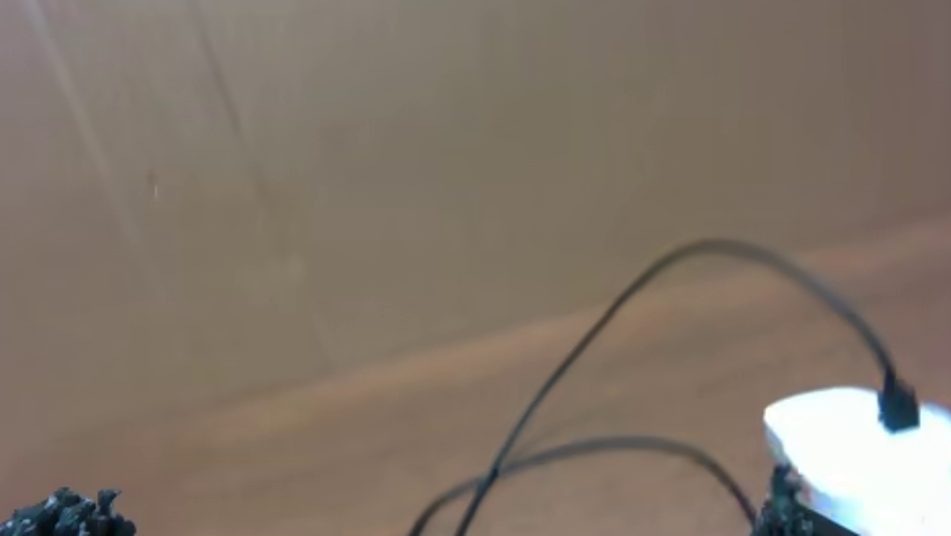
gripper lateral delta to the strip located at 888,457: Right by 7.7 inches
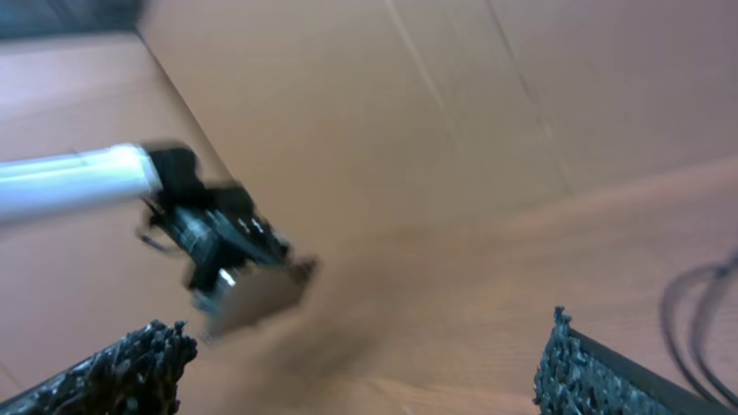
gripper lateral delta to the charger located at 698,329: Right by 10.5 inches
